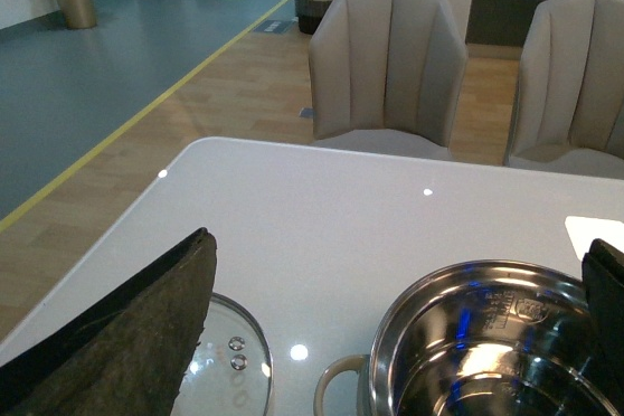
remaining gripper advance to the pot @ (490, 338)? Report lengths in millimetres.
186

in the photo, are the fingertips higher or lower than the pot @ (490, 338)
higher

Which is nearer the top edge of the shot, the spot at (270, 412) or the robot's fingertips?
the robot's fingertips

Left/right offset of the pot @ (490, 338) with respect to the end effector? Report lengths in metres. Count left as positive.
-0.112

